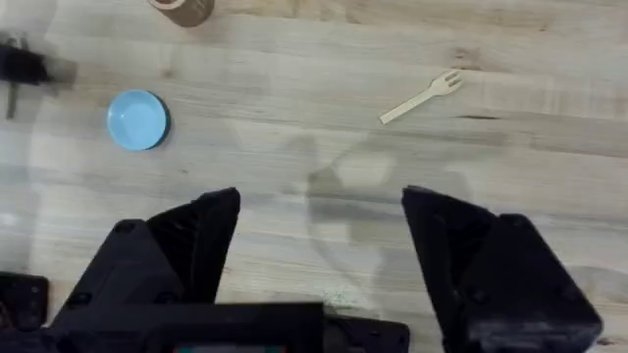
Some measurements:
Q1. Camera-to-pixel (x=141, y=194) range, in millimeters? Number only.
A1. 485

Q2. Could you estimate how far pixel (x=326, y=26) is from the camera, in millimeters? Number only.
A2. 461

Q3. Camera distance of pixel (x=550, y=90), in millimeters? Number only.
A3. 450

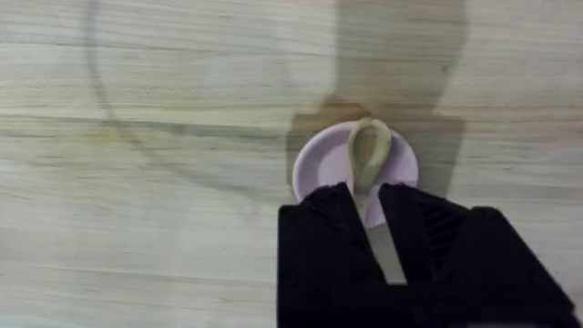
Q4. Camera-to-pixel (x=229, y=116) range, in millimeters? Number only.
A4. 208

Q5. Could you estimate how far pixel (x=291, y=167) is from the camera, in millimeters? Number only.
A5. 222

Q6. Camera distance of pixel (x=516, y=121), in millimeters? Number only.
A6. 201

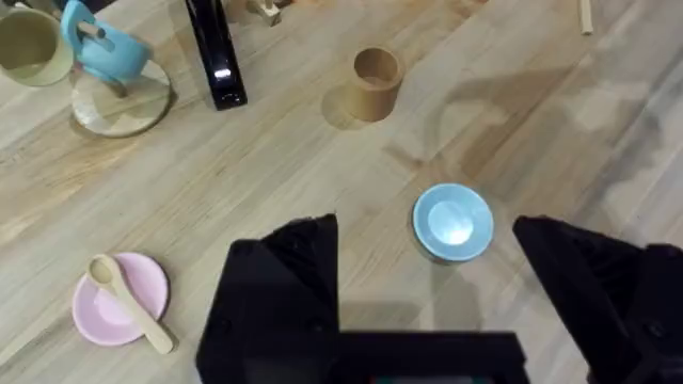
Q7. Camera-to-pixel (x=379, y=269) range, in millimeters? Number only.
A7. 371

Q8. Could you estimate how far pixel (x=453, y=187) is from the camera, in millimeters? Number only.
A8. 393

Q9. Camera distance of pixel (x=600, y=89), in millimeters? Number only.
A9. 461

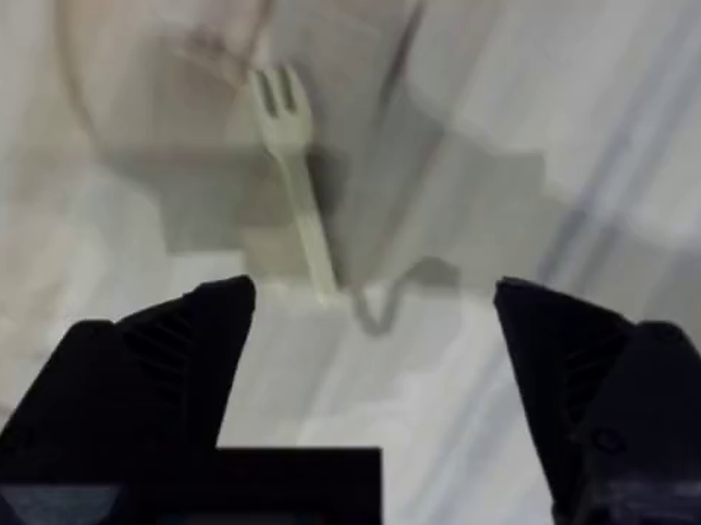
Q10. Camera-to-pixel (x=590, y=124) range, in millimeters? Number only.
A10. 257

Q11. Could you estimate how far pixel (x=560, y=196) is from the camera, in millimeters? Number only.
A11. 269

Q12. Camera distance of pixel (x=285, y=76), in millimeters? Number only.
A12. 239

